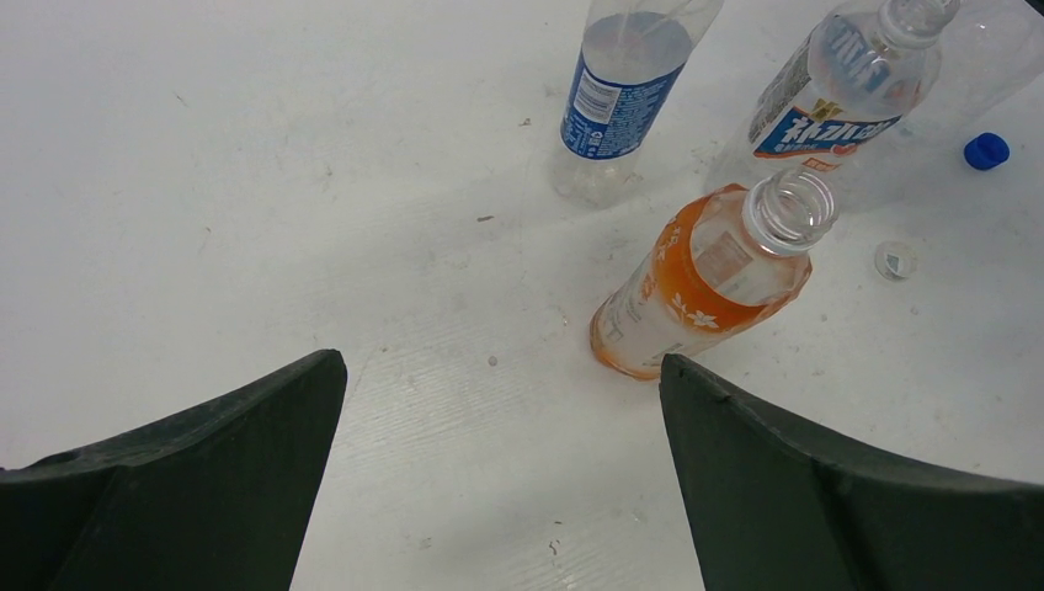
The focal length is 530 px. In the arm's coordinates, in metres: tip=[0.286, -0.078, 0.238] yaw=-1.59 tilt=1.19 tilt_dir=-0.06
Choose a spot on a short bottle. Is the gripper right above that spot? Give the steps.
Short bottle: at (723, 271)
Spot straight below the gripper: (478, 426)
Offset right in the image ~ 0.089 m
Offset up in the image ~ 0.047 m
Image right, in the arm's axes = (cos(yaw), sin(yaw)) = (cos(-1.59), sin(-1.59)) = (-0.019, -1.000)
Image up, in the arm's axes = (-sin(yaw), cos(yaw)) = (1.000, -0.019)
Move = offset right * image right + offset up * image up = 0.089 * (-0.019, -1.000) + 0.047 * (1.000, -0.019) = (0.045, -0.090) m
New position = tip + move = (0.286, -0.078) + (0.045, -0.090) = (0.331, -0.168) m
Distance to move = sqrt(0.045**2 + (-0.090)**2) = 0.101 m
Lined up (within 0.02 m)? 0.101 >= 0.02, so no
